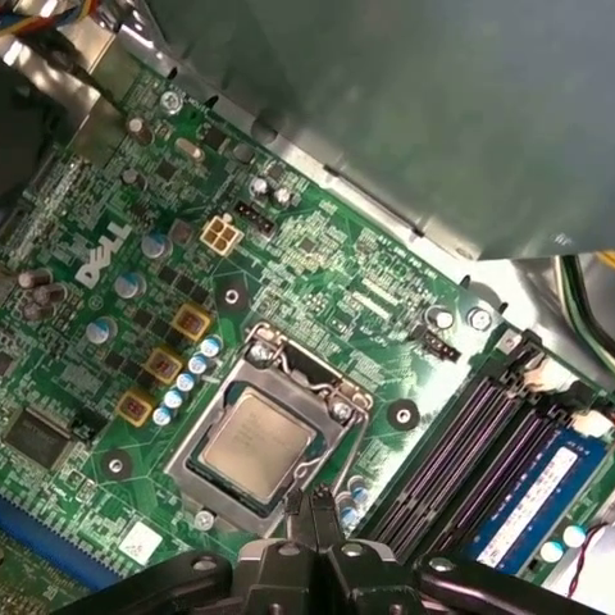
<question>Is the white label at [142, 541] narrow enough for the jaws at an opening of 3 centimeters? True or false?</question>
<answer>True.</answer>
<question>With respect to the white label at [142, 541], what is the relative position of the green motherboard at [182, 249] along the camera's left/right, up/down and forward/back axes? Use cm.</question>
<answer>1.6 to the right, 10.8 up and 0.7 back</answer>
